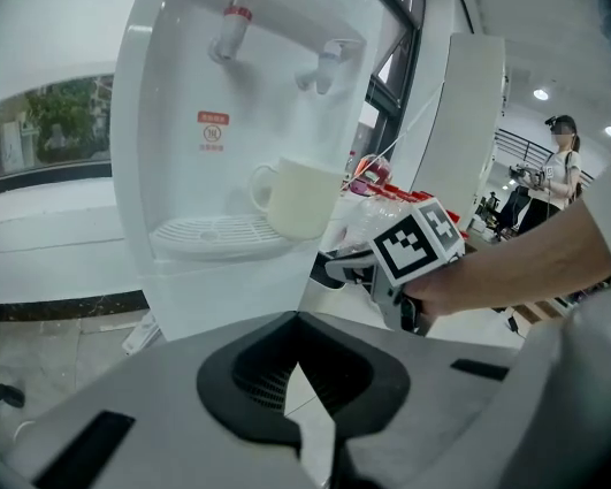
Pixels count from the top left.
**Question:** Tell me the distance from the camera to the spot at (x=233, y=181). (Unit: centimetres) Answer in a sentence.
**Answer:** The camera sees the spot at (x=233, y=181) at a depth of 19.9 cm.

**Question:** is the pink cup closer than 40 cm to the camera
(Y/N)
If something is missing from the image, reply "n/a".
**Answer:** n/a

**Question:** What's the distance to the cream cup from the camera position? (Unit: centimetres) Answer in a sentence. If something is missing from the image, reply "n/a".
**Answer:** Seen from the camera, the cream cup lies at a depth of 18.4 cm.

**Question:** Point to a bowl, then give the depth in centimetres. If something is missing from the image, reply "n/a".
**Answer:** n/a

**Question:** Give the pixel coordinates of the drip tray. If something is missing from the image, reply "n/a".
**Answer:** (x=211, y=235)

